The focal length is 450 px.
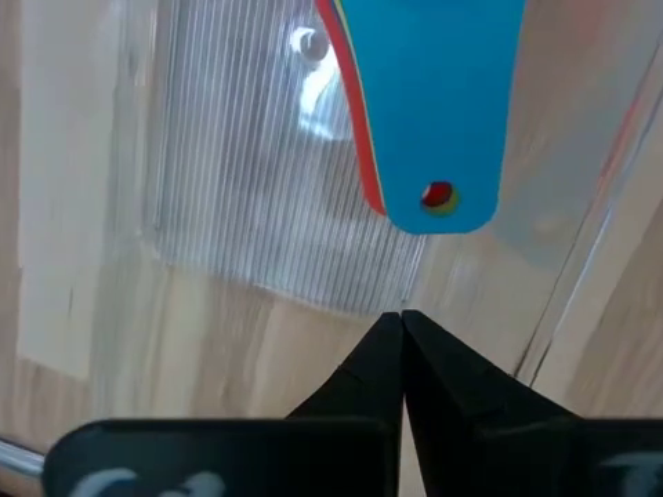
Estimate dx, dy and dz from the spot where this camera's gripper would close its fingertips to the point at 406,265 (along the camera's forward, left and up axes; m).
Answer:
(0.077, -0.015, 0.013)

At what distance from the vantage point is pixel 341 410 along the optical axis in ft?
0.20

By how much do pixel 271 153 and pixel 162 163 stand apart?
0.05m

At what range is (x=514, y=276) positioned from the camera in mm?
177

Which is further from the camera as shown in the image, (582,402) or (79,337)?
(79,337)

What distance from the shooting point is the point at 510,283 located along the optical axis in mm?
178

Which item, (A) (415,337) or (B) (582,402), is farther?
(B) (582,402)

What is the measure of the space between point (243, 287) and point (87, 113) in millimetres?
101

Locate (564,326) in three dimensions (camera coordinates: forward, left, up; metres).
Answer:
(0.177, -0.096, -0.032)

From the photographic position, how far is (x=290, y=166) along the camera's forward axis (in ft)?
0.61

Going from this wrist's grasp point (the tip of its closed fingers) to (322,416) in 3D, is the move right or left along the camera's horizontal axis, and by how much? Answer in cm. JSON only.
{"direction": "left", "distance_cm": 1.8}

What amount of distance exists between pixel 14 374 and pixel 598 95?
1.034 feet

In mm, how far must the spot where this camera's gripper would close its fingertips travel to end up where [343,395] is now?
47

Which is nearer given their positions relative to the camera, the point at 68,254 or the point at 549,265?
the point at 549,265

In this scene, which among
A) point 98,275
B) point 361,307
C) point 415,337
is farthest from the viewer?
point 98,275

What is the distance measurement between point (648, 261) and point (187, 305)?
0.20m

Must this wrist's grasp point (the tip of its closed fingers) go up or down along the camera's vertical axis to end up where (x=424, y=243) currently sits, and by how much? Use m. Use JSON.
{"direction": "up", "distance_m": 0.022}

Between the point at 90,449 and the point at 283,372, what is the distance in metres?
0.18

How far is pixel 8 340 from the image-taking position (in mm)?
249

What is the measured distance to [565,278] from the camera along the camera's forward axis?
0.17m

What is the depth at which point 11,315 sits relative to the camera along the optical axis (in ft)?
0.80

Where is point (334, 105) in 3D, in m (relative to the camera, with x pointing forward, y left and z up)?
(0.175, -0.002, 0.055)

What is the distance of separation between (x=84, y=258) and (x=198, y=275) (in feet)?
0.20

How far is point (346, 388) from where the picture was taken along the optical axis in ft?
0.22

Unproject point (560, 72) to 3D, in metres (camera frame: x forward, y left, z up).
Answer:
(0.153, -0.081, 0.062)

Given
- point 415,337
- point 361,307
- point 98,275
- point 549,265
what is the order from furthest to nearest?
point 98,275, point 361,307, point 549,265, point 415,337

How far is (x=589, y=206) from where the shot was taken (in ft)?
0.53
